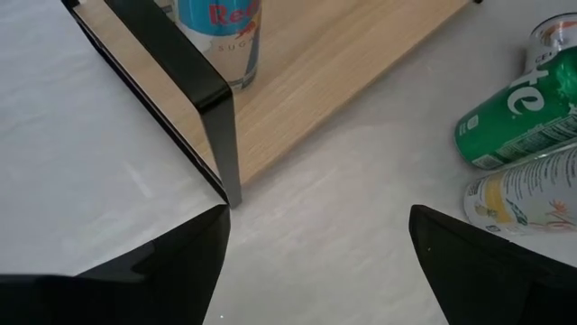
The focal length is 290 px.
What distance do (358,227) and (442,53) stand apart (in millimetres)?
229

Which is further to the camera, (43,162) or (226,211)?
(43,162)

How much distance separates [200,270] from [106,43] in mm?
213

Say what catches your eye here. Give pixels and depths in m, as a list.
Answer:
- black bracket leg (221,135): 0.096 m

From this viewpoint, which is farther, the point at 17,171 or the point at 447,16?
the point at 447,16

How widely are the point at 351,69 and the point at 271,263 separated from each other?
0.174 meters

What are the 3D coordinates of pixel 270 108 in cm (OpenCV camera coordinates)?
(-1.6, -4.3, 22.2)

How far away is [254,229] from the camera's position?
0.785ft

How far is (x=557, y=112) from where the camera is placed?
0.652 ft

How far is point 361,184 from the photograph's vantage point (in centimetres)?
26.6

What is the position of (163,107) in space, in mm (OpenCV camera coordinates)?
(-91, -41, 208)

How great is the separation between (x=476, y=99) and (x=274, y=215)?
0.258 m

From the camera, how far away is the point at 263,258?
23.4 centimetres

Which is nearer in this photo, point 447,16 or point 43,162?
point 43,162

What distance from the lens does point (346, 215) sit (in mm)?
255

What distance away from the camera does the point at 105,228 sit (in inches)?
8.76

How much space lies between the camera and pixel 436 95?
31.3 cm

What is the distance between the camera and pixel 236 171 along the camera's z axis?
0.146 metres
